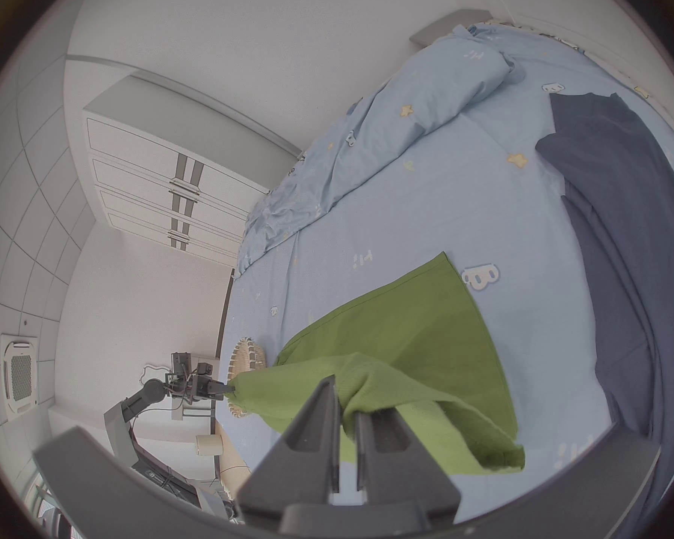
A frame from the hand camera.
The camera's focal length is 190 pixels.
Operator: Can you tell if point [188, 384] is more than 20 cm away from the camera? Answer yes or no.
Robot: yes
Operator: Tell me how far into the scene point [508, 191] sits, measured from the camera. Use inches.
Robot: 8.4 in from the camera.
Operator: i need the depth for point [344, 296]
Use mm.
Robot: Somewhere near 410 mm.
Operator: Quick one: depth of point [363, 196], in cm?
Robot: Roughly 47.1 cm.
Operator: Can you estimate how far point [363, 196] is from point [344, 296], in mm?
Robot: The distance is about 253 mm.
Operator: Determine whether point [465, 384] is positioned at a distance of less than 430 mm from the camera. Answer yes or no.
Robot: yes
